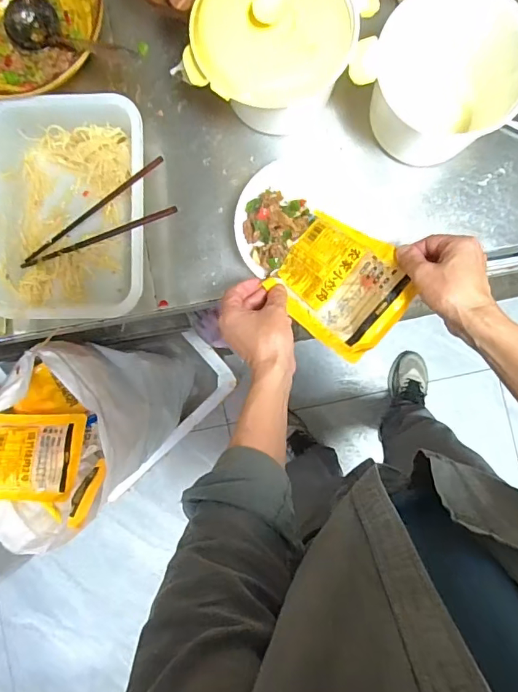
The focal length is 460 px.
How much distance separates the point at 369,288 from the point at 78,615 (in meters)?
1.40

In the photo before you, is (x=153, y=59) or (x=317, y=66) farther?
(x=153, y=59)

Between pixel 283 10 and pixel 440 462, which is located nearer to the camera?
pixel 440 462

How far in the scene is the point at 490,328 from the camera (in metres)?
0.44

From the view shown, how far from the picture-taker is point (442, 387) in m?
1.30

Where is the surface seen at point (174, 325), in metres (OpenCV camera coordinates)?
(-0.184, -0.046, 1.003)

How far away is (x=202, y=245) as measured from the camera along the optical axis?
64.1 centimetres

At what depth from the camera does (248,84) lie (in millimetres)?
525

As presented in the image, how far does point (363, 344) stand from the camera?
1.738 ft

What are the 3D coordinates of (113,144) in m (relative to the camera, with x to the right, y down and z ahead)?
(-0.198, -0.273, 0.625)

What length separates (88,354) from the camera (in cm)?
85.7

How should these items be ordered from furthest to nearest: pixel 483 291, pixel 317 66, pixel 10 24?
pixel 10 24
pixel 317 66
pixel 483 291

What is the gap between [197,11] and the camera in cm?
51.3

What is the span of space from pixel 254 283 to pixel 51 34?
1.523 feet

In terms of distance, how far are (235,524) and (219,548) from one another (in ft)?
0.07

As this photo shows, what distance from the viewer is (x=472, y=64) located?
559mm

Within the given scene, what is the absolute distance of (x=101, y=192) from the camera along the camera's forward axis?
64.6 cm

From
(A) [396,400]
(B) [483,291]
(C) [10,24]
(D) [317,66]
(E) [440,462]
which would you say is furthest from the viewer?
(A) [396,400]

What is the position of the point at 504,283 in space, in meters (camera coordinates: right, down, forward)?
(0.727, -0.187, 1.406)

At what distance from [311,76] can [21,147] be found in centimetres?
40.4

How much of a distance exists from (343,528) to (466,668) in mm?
160

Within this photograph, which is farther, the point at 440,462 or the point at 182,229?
the point at 182,229

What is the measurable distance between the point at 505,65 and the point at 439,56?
0.07m
